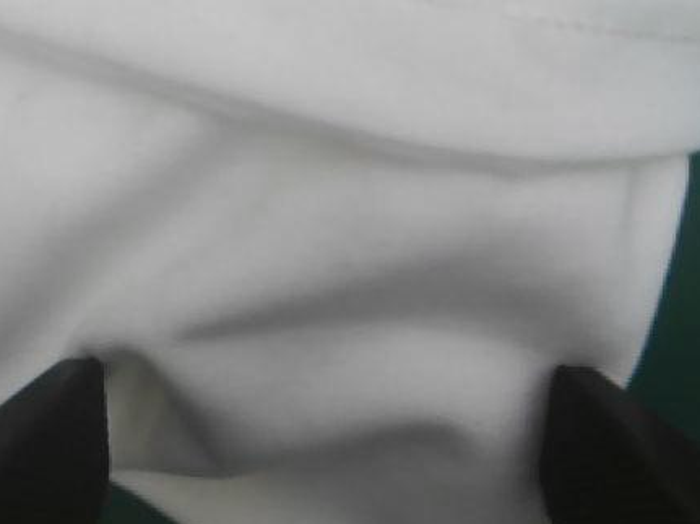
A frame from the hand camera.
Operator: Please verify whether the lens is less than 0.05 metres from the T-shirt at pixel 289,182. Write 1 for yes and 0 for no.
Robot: 0
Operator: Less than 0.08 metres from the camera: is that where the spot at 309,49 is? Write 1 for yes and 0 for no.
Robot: 0
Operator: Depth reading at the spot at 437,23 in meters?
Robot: Approx. 0.111 metres.
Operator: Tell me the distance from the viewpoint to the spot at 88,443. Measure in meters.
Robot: Approx. 0.112 metres.
